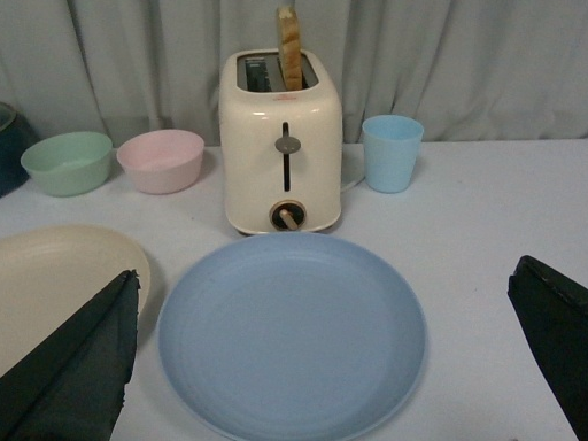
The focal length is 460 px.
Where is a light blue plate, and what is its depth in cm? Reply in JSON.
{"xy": [293, 337], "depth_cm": 39.3}
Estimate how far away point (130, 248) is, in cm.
47.0
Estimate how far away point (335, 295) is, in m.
0.430
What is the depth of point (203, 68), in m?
0.617
